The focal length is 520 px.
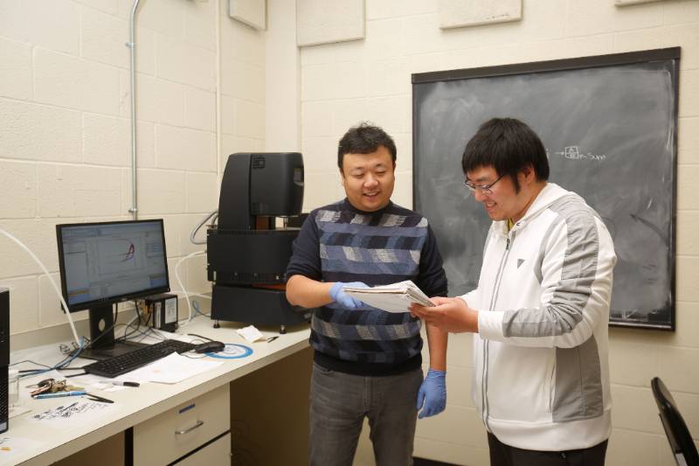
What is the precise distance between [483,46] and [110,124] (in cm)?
175

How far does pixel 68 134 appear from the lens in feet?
6.36

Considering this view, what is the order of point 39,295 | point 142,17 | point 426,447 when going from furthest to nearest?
point 426,447 > point 142,17 > point 39,295

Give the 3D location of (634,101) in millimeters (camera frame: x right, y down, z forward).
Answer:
(1248, -573, 2283)

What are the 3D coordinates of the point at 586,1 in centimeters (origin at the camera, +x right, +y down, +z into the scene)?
(107, -104, 235)

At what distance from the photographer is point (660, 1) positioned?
2.23m

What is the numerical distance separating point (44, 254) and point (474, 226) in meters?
1.88

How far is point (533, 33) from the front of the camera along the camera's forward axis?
246 cm

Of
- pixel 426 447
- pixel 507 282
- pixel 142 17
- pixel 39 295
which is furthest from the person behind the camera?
pixel 426 447

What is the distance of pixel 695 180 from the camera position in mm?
2213

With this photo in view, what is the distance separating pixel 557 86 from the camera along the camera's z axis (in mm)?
2416

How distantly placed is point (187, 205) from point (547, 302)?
1.82 metres

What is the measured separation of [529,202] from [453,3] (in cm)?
162

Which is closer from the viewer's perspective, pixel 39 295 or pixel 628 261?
pixel 39 295

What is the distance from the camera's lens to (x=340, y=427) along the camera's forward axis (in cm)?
164

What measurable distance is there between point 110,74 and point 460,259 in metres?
1.80

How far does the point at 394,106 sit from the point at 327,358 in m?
1.55

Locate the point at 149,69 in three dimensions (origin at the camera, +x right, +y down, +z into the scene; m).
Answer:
(-0.87, -0.71, 2.28)

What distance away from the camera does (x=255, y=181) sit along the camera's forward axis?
2197mm

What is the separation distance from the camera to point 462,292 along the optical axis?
2.67 meters

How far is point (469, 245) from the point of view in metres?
2.64

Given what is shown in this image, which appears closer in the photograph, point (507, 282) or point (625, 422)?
point (507, 282)

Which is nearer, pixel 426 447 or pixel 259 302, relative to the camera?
pixel 259 302
